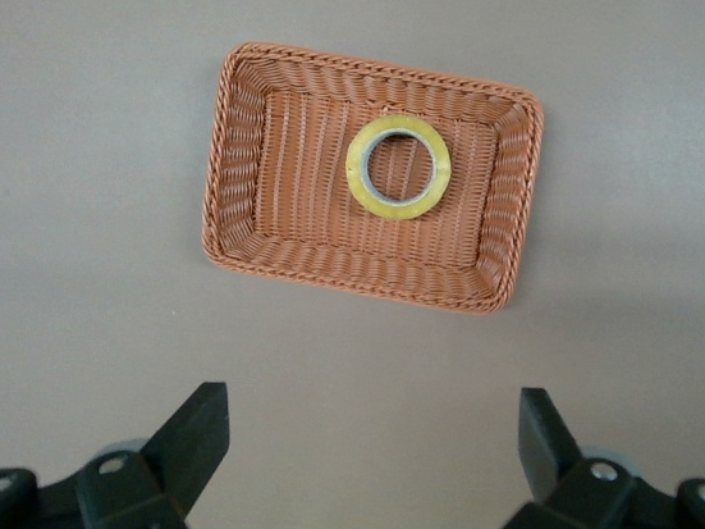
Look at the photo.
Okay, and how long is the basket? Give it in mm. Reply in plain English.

346 mm end to end.

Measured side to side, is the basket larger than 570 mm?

nope

